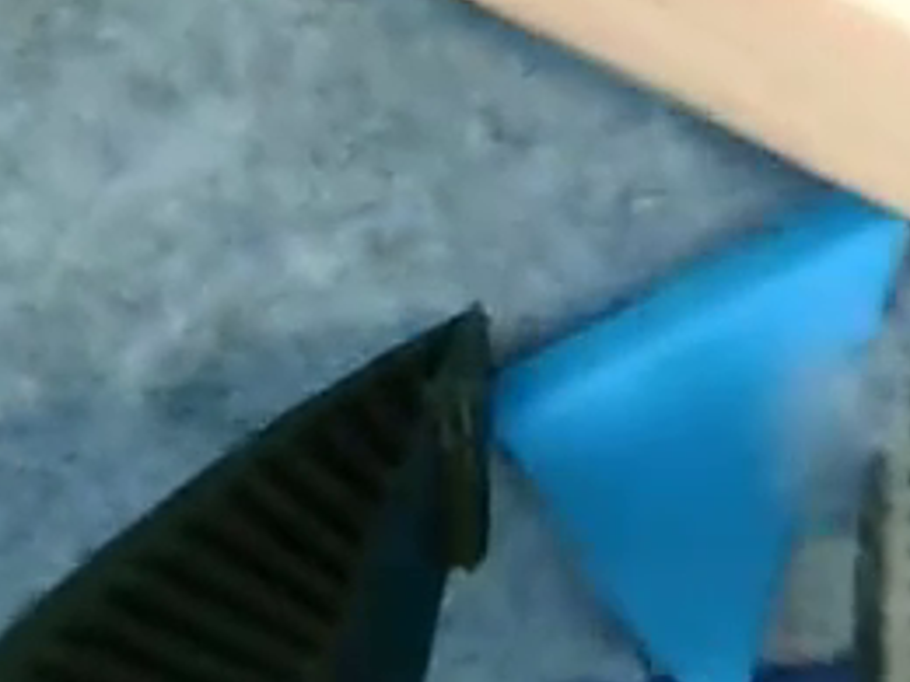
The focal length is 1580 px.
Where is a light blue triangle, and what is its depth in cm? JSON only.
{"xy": [687, 449], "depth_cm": 11.4}
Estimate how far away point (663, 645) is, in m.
0.121
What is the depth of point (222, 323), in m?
0.120
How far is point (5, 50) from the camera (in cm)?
11.1
